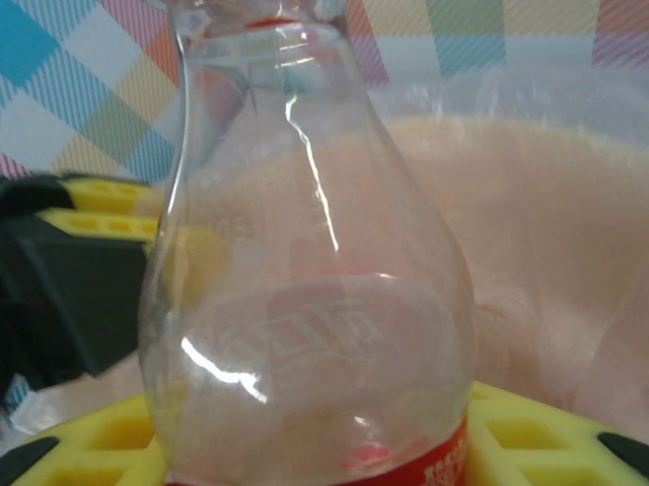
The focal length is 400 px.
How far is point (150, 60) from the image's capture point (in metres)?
0.672

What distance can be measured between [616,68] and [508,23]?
0.118 meters

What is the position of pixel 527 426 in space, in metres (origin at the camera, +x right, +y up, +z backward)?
(0.036, -0.032, -0.068)

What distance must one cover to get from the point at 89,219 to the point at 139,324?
0.042 meters

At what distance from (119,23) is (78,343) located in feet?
2.146

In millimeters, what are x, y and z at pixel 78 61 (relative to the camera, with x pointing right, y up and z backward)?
(-362, 275, -591)

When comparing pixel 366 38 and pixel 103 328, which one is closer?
pixel 103 328

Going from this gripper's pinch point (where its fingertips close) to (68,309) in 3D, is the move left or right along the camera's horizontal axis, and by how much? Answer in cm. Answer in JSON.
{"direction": "left", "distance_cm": 8.6}

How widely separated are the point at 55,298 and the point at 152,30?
676 mm

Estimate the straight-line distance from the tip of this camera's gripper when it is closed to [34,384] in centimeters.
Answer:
11.6

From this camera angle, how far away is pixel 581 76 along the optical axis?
17.09 inches

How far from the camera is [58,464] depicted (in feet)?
0.186

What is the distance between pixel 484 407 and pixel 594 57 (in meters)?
0.479

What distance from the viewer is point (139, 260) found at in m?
0.136

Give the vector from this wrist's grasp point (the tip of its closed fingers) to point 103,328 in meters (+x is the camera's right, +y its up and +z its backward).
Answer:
(-0.078, 0.005, -0.047)

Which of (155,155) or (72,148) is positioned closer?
(72,148)

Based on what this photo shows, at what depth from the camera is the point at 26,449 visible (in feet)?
0.198

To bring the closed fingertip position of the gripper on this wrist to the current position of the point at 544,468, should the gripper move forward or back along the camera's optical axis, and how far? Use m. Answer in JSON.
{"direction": "back", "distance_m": 0.037}

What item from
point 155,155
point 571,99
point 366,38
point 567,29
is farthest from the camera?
point 155,155

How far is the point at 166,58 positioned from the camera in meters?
0.692

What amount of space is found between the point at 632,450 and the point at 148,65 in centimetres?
77.6

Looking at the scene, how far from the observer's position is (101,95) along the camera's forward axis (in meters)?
0.630

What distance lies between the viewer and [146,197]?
0.179 meters

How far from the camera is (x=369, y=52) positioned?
573 mm

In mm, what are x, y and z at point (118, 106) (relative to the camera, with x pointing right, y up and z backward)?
(-333, 228, -653)

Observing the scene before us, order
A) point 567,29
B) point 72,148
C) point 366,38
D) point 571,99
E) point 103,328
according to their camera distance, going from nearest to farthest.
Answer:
point 103,328 → point 567,29 → point 571,99 → point 366,38 → point 72,148
